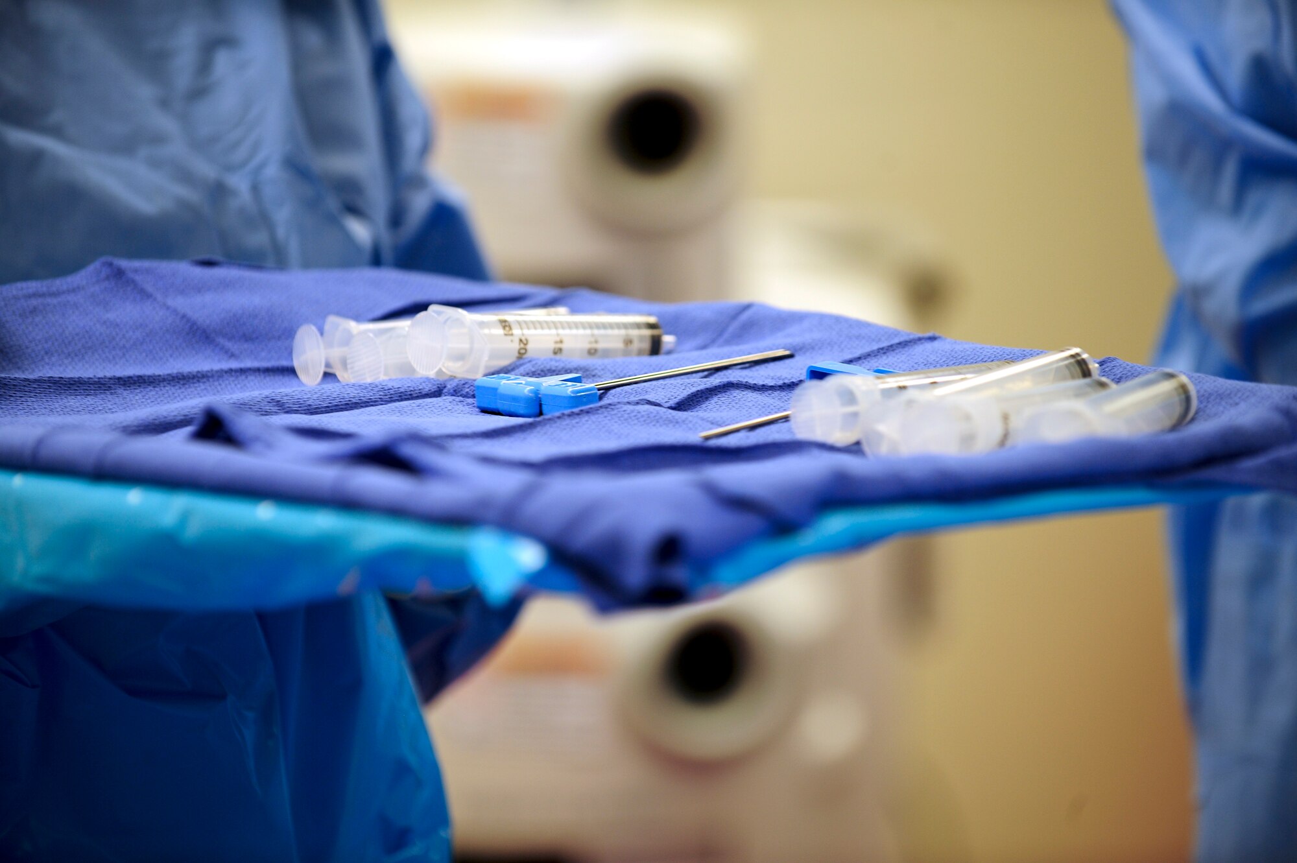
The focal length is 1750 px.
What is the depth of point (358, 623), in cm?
90.0
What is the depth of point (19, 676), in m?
0.796
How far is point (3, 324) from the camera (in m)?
0.782
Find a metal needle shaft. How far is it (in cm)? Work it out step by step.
Location: (692, 368)
Endpoints: (594, 386), (791, 353)
Apparent size = √((791 − 594)² + (386 − 353)²) = 200 px
Real size ≈ 9.1 cm
Depth = focal length × real size ÷ apparent size = 1750 × 9.1 ÷ 200 = 79.6 cm
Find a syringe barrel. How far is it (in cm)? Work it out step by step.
Location: (525, 340)
Endpoints: (411, 342), (663, 337)
Apparent size = √((663 − 411)² + (342 − 337)²) = 252 px
Real size ≈ 11.7 cm
Depth = focal length × real size ÷ apparent size = 1750 × 11.7 ÷ 252 = 81.2 cm
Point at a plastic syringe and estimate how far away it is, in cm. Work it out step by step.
Location: (366, 347)
Endpoints: (293, 360), (568, 311)
Apparent size = √((568 − 293)² + (360 − 311)²) = 279 px
Real size ≈ 12.9 cm
Depth = focal length × real size ÷ apparent size = 1750 × 12.9 ÷ 279 = 80.9 cm
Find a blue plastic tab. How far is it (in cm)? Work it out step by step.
Location: (515, 393)
Endpoints: (477, 398), (596, 395)
Apparent size = √((596 − 477)² + (398 − 395)²) = 119 px
Real size ≈ 5.0 cm
Depth = focal length × real size ÷ apparent size = 1750 × 5.0 ÷ 119 = 73.5 cm
